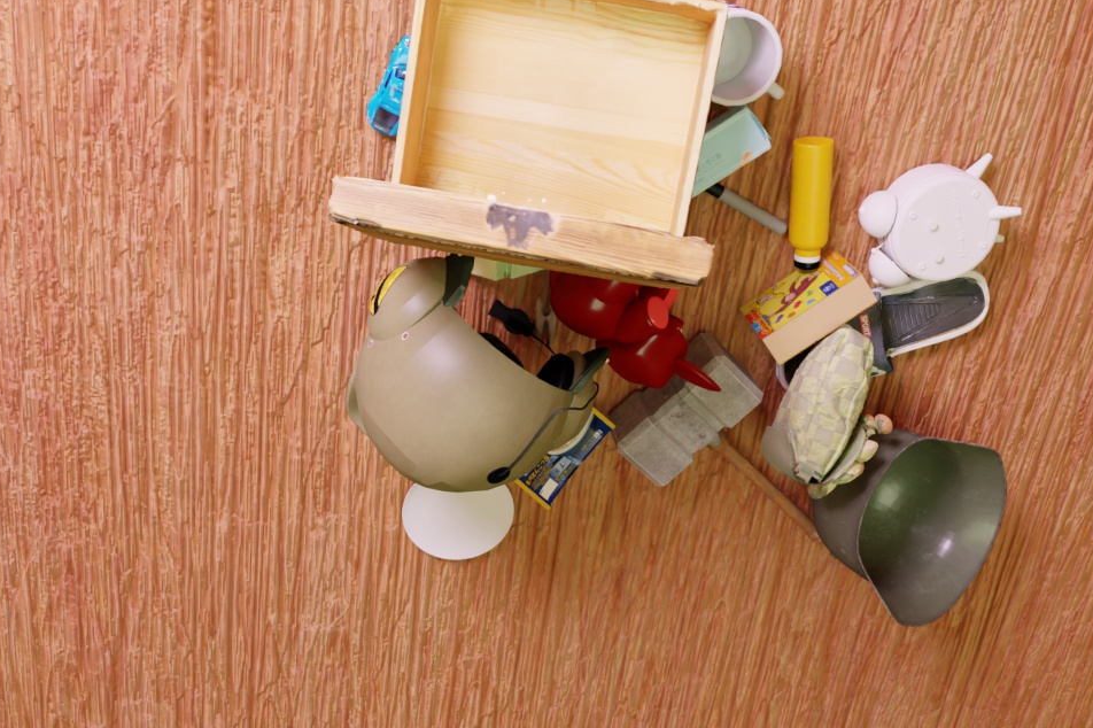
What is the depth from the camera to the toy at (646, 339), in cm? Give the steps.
Edge pixels: (551, 274), (720, 389)
Physical span parallel to the image plane ≈ 22.0 cm
Span in pixels = √((720 - 551)² + (389 - 274)²) = 204 px
Focal length ≈ 1050 px
Depth = focal length · physical span / span in pixels = 1050 · 22.0 / 204 = 113.2 cm
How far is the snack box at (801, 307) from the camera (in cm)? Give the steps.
Edge pixels: (759, 336), (858, 272)
Physical span parallel to the image plane ≈ 13.3 cm
Span in pixels = √((858 - 759)² + (336 - 272)²) = 118 px
Depth = focal length · physical span / span in pixels = 1050 · 13.3 / 118 = 118.3 cm
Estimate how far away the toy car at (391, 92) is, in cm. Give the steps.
Edge pixels: (404, 35), (388, 137)
Physical span parallel to the image plane ≈ 10.4 cm
Span in pixels = √((404 - 388)² + (137 - 35)²) = 103 px
Depth = focal length · physical span / span in pixels = 1050 · 10.4 / 103 = 106.0 cm
